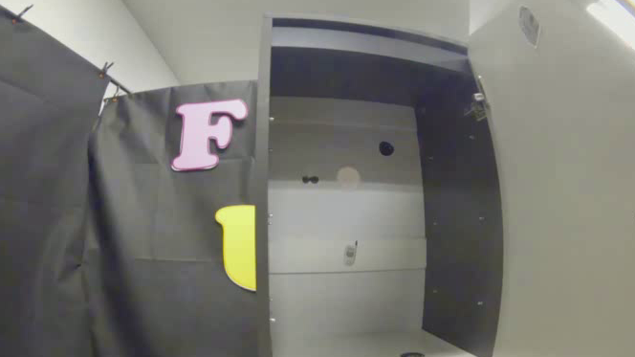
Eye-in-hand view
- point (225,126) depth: 1.121 m
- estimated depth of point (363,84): 0.646 m
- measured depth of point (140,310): 0.767 m
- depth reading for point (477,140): 0.511 m
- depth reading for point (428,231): 0.685 m
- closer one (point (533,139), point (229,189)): point (533,139)
